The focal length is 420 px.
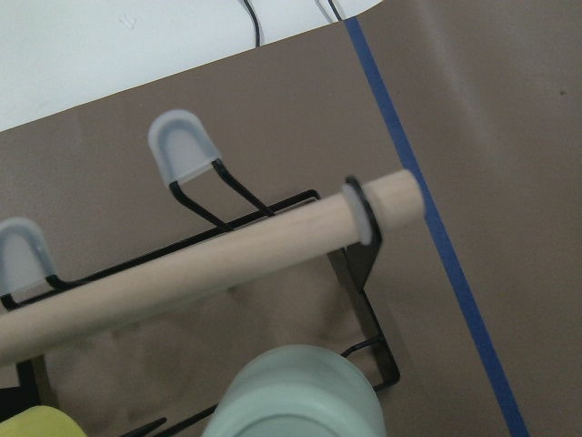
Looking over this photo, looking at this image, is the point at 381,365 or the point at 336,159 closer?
the point at 381,365

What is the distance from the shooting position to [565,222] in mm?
275

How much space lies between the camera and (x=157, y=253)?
29.5 centimetres

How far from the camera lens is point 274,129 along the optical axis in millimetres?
314

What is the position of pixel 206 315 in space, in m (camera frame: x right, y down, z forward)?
(-0.056, 0.064, 0.283)

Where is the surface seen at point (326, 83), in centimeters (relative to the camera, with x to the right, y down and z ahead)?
(2.7, -10.3, 31.9)

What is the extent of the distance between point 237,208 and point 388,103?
13.4cm

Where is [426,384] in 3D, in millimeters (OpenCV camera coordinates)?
(82, 100, 258)

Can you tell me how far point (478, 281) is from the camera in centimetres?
27.1

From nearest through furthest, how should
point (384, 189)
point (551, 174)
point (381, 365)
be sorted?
point (384, 189), point (381, 365), point (551, 174)

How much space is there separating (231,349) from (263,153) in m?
0.139

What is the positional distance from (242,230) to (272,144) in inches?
8.19

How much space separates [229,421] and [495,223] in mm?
215

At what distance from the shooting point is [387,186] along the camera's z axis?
0.107 metres

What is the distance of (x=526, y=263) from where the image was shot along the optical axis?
0.888 feet

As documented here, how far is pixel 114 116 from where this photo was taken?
1.088 ft

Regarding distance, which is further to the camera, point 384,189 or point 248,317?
point 248,317

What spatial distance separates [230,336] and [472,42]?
0.902ft

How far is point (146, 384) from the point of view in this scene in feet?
0.904

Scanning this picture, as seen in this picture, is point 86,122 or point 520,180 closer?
point 520,180

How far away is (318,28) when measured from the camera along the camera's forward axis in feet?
1.083

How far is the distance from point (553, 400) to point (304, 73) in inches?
10.75

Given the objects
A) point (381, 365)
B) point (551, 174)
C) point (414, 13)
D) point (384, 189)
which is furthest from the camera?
point (414, 13)
